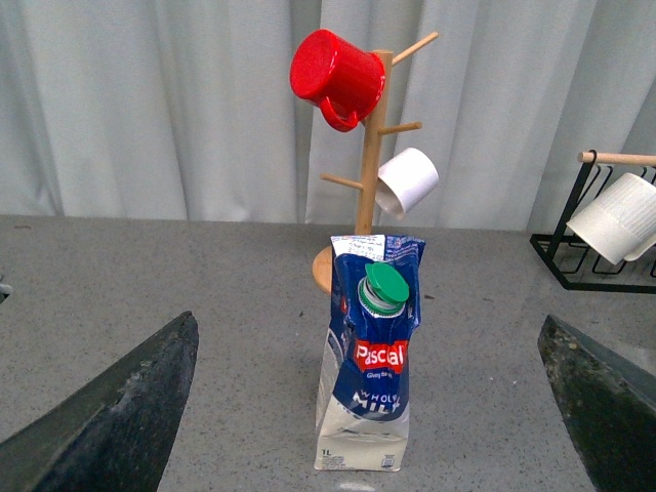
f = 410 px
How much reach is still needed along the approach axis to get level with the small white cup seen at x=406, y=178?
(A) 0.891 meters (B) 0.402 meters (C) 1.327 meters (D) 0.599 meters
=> B
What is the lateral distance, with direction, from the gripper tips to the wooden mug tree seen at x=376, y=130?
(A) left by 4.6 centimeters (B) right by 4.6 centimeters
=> B
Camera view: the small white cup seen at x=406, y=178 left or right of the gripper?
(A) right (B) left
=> A
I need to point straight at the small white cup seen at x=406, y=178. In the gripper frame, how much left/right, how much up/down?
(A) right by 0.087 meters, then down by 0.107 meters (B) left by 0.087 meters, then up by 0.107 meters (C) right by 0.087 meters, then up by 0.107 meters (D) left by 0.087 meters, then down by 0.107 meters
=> A
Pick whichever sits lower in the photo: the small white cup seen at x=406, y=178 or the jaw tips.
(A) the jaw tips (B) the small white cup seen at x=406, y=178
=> A
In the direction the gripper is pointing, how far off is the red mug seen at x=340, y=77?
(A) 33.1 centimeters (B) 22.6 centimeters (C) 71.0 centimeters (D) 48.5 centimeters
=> A
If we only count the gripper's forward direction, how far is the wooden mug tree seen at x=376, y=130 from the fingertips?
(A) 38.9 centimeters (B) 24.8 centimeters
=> A
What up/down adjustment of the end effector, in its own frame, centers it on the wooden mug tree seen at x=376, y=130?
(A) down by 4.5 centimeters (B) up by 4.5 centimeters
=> A
